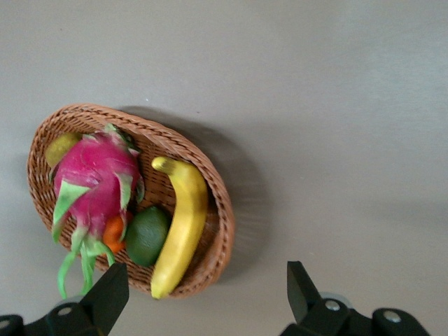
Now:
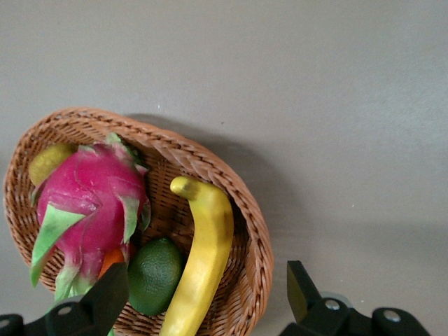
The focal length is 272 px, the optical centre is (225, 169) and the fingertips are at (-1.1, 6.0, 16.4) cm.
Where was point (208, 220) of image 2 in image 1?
[184, 190]
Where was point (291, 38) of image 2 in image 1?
[249, 40]
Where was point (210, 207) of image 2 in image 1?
[185, 180]
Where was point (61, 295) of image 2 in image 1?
[76, 247]
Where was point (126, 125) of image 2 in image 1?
[119, 117]
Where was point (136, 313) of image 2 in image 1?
[135, 266]
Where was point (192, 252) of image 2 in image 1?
[175, 216]
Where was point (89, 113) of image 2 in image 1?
[90, 108]
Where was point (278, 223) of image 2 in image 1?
[245, 193]
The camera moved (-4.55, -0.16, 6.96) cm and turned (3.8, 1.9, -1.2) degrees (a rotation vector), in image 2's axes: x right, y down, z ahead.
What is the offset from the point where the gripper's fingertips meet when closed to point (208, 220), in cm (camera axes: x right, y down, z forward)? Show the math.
In image 1: (184, 190)
Lens distortion: small
Corrected for the turn = (184, 190) rotated by (-3.8, -1.9, 1.2) degrees = (174, 207)
Shift in x = 174 − 208 = -34 px
Pixels from centre = 174 − 225 = -51 px
Depth = (focal length × move right − pixels from centre × move ahead) / shift = (272 × (-4.55) − (-51) × 6.96) / (-34) = (-1237.6 − (-354.96)) / (-34) = -882.64 / (-34) = 26.0 cm
Right of the camera = (x − centre x) × depth / focal length = (208 − 225) × 26.0 / 272 = -1.6 cm
Down from the camera = (y − centre y) × depth / focal length = (220 − 169) × 26.0 / 272 = 4.9 cm
From the fingertips = (right, down, depth) − fingertips = (-1.6, 4.9, 26.0) − (-1.1, 6.0, 16.4) = (-0.5, -1.1, 9.6) cm
Is that point where the fingertips would close? no
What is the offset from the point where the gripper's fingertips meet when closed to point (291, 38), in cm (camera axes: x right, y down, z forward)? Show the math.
In image 1: (249, 40)
Lens distortion: small
Corrected for the turn = (249, 40) rotated by (-3.8, -1.9, 1.2) degrees = (242, 62)
Shift in x = 242 − 291 = -49 px
Pixels from centre = 242 − 225 = 17 px
Depth = (focal length × move right − pixels from centre × move ahead) / shift = (272 × (-4.55) − 17 × 6.96) / (-49) = (-1237.6 − 118.32) / (-49) = -1355.92 / (-49) = 27.7 cm
Right of the camera = (x − centre x) × depth / focal length = (291 − 225) × 27.7 / 272 = 6.7 cm
Down from the camera = (y − centre y) × depth / focal length = (38 − 169) × 27.7 / 272 = -13.3 cm
From the fingertips = (right, down, depth) − fingertips = (6.7, -13.3, 27.7) − (-1.1, 6.0, 16.4) = (7.8, -19.3, 11.3) cm
Is that point where the fingertips would close? no
